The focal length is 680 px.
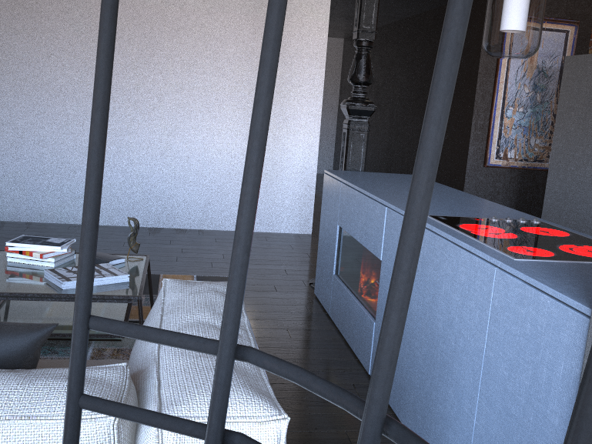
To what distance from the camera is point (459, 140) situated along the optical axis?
701cm

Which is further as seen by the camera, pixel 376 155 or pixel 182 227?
pixel 376 155

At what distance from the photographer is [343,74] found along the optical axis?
12.1 meters

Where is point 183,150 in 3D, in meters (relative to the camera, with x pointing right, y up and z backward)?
(-1.04, 0.66, -6.32)

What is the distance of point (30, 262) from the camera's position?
321cm

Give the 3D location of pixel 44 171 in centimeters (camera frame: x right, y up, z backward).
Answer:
(-227, 46, -615)

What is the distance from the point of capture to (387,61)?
9574mm

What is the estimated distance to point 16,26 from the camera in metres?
5.89

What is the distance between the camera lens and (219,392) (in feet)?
1.44

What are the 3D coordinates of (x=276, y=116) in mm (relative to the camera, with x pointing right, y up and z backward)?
(-180, 985, -6402)

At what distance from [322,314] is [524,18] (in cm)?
228

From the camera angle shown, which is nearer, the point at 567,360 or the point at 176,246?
the point at 567,360

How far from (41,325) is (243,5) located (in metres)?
5.08

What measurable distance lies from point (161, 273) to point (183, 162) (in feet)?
5.92

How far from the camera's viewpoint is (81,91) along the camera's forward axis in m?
6.08

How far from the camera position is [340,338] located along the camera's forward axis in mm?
3739

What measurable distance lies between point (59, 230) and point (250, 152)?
5.89 m

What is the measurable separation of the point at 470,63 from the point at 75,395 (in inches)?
269

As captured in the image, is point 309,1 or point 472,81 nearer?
point 309,1

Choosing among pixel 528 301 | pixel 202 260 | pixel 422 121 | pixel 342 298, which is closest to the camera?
pixel 528 301

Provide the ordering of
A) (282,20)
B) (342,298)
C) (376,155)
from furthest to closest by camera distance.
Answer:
(376,155) > (342,298) > (282,20)

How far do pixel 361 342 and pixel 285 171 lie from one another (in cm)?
335

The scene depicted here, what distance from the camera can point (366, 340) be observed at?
329cm
